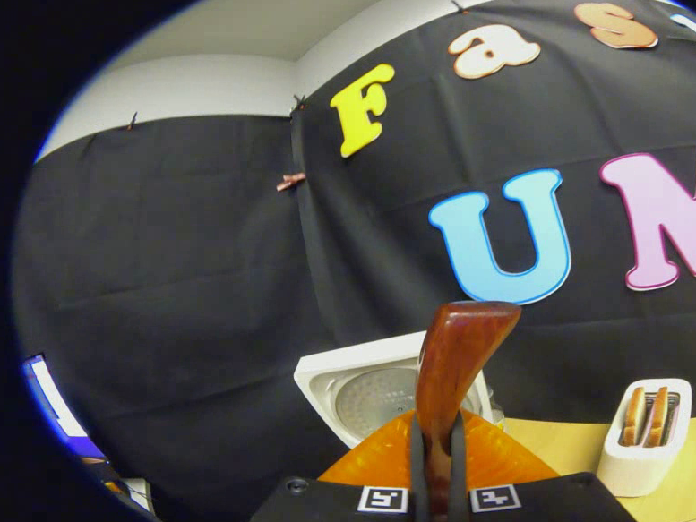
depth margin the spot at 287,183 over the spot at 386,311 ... 19 cm.
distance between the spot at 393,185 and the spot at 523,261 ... 40 cm.
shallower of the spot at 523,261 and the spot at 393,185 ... The spot at 523,261.
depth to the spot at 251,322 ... 96 cm.
